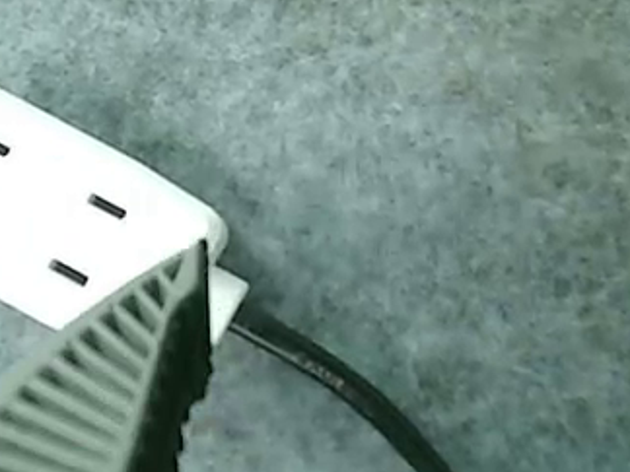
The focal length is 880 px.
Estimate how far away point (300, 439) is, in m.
0.136
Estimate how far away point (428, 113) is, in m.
0.137
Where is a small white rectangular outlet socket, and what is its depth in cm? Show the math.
Location: (43, 216)
Edge pixels: (14, 307), (103, 144)
Apparent size = √((103 − 14)² + (307 − 144)²) = 186 px
True size ≈ 2.5 cm
Depth = focal length × true size / apparent size = 880 × 2.5 / 186 = 11.8 cm
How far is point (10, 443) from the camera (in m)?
0.088
